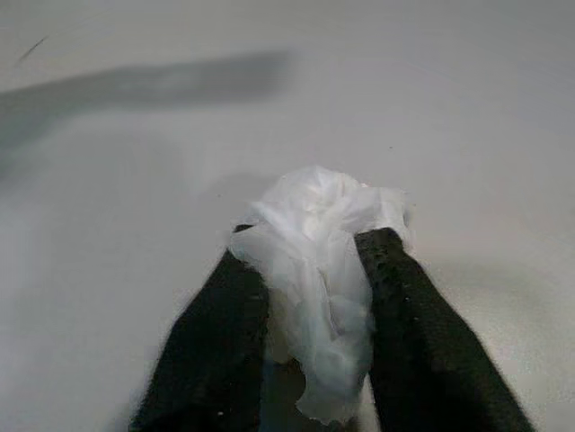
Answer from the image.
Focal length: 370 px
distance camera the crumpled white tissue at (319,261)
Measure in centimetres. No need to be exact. Approximately 8 cm.
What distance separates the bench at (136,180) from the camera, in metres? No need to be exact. It's 0.13 m away.
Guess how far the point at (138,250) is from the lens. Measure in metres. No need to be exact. About 0.11 m from the camera.
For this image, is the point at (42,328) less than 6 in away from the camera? yes
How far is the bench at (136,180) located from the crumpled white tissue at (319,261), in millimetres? 82 mm or so.
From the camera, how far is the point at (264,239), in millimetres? Looks like 91 mm.
